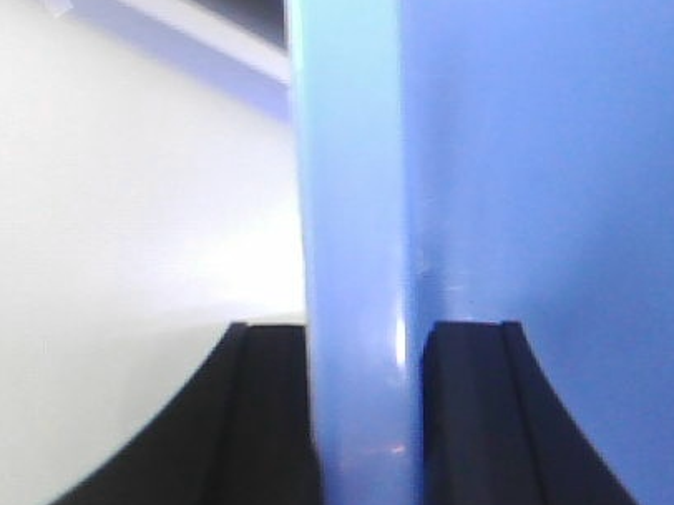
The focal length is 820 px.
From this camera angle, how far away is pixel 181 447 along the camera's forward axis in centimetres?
8.3

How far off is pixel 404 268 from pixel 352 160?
0.013m

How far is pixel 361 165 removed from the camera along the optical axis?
0.086m

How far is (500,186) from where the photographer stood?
141 millimetres

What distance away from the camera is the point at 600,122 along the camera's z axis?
0.140m

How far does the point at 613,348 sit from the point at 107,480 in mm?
99

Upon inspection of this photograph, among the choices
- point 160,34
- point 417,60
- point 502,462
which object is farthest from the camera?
point 160,34

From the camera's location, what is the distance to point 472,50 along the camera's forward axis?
13.5 centimetres

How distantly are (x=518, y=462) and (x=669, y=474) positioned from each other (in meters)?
0.081

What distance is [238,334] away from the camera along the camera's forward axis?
103mm

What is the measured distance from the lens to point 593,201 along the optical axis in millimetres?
143

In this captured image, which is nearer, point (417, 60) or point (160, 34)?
point (417, 60)

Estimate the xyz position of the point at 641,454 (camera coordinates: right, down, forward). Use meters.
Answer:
(0.054, 0.035, 0.146)

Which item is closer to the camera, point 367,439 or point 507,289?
point 367,439

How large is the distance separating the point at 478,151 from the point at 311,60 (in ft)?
0.199

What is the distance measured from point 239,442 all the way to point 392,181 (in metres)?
0.031

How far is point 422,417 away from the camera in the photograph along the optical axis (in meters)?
0.092

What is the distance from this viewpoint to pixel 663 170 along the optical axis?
14.3 centimetres

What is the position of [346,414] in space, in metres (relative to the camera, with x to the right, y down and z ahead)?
(0.001, 0.017, 0.088)

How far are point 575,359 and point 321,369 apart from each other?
74mm

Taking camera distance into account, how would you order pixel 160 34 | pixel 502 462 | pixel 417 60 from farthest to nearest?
pixel 160 34 > pixel 417 60 > pixel 502 462

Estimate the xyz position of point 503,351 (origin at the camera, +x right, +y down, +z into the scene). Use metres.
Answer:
(0.020, 0.012, 0.099)

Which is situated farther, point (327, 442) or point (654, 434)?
point (654, 434)
